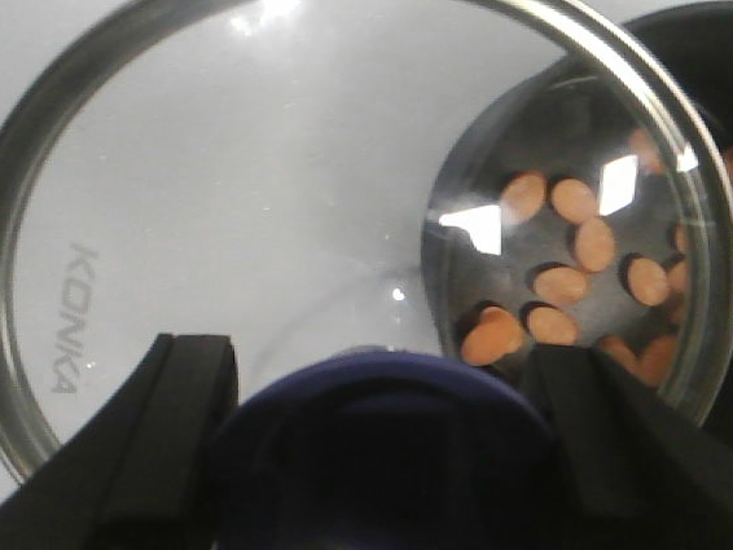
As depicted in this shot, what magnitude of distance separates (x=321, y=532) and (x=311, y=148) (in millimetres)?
205

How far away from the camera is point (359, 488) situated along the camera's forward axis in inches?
3.74

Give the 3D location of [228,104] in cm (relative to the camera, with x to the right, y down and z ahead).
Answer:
(-6.0, -7.4, 27.2)

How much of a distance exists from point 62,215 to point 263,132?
9.3cm

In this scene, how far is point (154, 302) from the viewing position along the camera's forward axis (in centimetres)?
28.6

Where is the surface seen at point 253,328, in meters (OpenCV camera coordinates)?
(-0.051, 0.024, 0.291)

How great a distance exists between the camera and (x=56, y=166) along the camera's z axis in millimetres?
273

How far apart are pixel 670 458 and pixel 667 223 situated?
8.96 inches

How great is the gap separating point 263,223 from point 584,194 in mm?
142

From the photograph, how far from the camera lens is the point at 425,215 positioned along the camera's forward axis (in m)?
0.286

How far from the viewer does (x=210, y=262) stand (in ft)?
0.932

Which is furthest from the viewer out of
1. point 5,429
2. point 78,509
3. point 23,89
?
point 23,89

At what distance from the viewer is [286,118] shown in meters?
0.275

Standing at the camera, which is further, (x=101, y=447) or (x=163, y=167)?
(x=163, y=167)

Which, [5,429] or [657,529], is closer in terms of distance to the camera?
[657,529]

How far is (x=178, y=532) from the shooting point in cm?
7.6

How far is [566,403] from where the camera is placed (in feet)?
0.317

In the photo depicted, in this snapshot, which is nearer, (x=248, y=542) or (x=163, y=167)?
(x=248, y=542)

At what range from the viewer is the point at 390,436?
0.307 ft

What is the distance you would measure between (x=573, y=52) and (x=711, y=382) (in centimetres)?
9.8

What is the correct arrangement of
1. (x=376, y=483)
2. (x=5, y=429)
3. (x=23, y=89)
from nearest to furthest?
(x=376, y=483), (x=5, y=429), (x=23, y=89)

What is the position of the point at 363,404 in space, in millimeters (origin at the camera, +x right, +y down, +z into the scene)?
(0, 19, 92)
